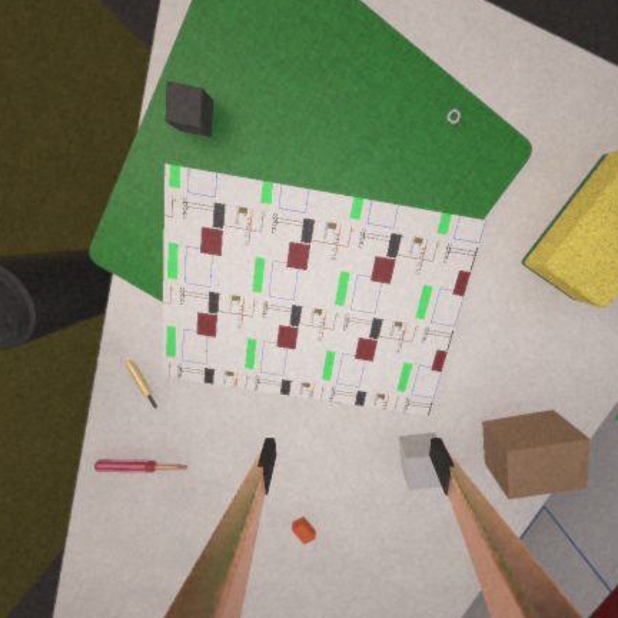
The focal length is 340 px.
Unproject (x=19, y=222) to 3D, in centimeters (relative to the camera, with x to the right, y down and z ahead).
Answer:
(-49.3, -14.3, 62.8)

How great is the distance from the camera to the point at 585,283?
28.7 centimetres

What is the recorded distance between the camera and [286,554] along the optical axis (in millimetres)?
423

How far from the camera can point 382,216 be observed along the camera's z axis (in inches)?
12.69

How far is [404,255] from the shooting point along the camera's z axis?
329mm

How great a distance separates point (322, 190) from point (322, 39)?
0.113m

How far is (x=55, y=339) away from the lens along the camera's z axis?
0.807m

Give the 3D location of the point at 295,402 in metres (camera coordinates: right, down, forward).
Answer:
(-0.013, 0.107, 0.372)

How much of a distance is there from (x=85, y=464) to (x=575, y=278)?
1.825 feet

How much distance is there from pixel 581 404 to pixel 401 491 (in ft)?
0.747

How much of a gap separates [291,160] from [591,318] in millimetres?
337

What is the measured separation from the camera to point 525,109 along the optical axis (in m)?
0.299

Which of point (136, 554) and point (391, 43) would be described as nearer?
point (391, 43)

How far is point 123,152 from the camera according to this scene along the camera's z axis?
84.9 cm

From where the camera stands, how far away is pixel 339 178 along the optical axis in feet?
1.042
